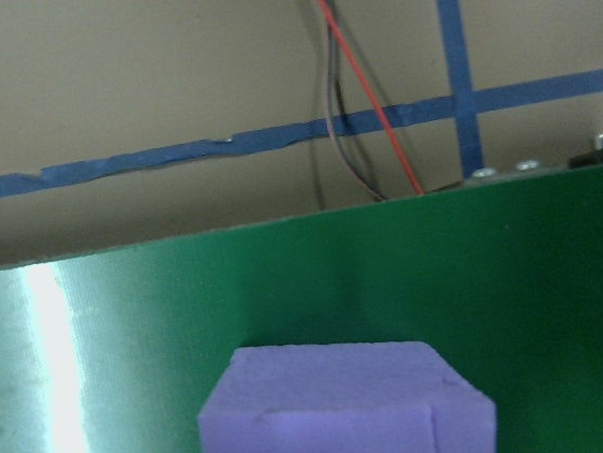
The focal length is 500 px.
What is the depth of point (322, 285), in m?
0.165
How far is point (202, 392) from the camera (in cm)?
16.6
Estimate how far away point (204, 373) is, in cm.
16.6
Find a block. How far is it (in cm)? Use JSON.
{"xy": [348, 430], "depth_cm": 11.1}
